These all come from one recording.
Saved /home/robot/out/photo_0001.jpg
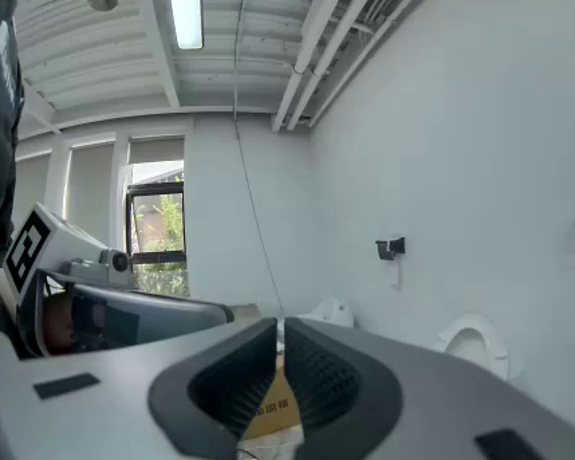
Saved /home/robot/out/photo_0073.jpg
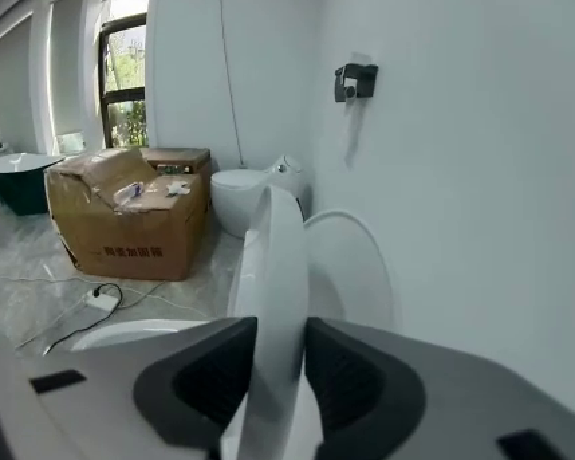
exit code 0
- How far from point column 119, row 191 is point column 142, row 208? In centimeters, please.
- Around 22 cm.
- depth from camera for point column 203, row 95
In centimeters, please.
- Around 147 cm.
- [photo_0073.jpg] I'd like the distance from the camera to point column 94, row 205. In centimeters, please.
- Around 76 cm.
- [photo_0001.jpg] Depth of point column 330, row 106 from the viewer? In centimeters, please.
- Around 194 cm.
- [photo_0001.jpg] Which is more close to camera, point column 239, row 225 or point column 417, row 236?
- Point column 417, row 236.
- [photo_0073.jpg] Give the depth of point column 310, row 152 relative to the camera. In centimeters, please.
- Around 154 cm.
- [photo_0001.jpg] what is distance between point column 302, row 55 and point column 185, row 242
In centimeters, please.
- Around 216 cm.
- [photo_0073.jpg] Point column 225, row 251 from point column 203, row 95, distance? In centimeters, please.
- Around 136 cm.
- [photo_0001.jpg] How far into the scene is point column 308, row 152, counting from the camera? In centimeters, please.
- Around 243 cm.
